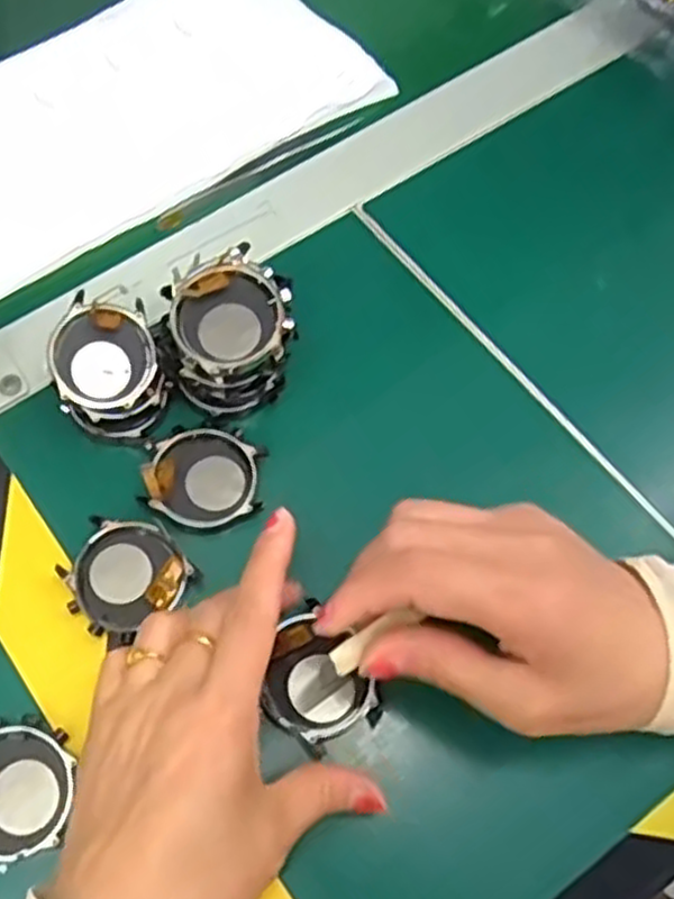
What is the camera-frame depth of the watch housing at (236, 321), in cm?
33.9
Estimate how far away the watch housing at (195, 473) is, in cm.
35.0
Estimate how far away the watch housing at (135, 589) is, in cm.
33.7
